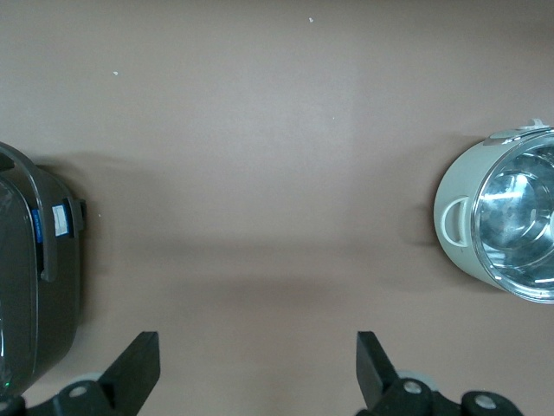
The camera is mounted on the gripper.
Looking at this photo, what's the depth of the spot at column 21, row 185, in meters? Just the number. 0.456
In this picture, how far from the camera is the spot at column 86, row 310, in meters? Just the number. 0.604
Camera-to-spot at column 29, row 194 range, in meters? Just the number. 0.454
The spot at column 10, row 207 and the spot at column 243, row 101: which is further from the camera? spot at column 243, row 101
